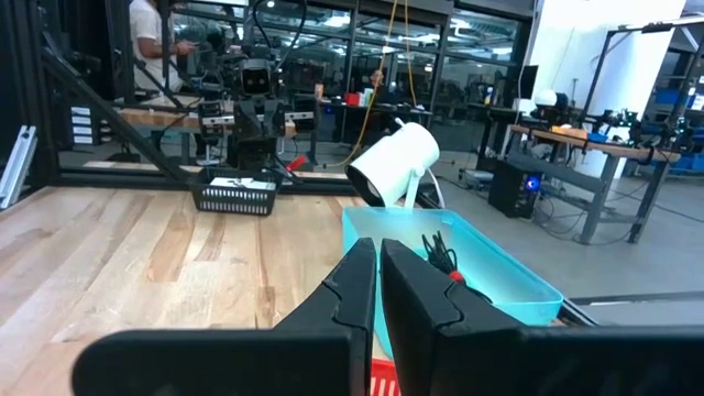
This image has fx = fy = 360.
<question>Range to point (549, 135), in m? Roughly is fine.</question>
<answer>It's about 3.14 metres away.</answer>
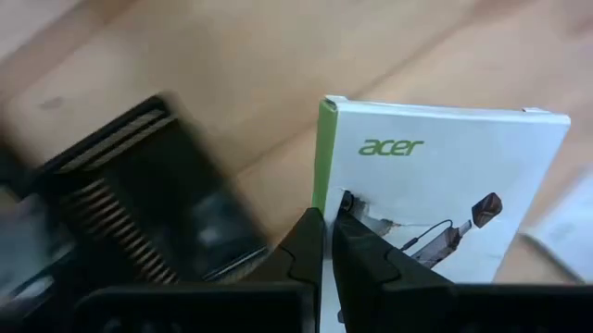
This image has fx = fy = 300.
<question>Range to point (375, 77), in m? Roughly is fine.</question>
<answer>It's about 0.27 metres away.</answer>
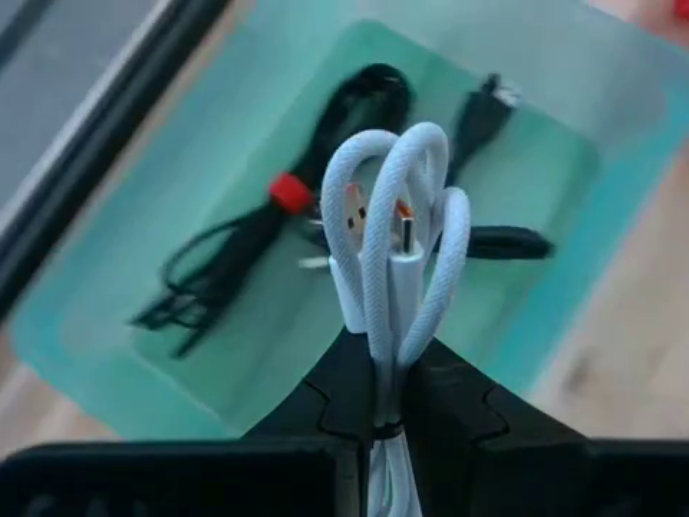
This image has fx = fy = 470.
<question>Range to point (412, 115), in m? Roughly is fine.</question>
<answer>It's about 0.28 metres away.</answer>
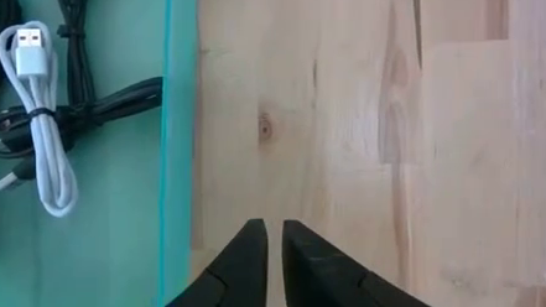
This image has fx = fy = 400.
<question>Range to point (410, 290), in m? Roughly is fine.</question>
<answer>It's about 0.23 metres away.</answer>
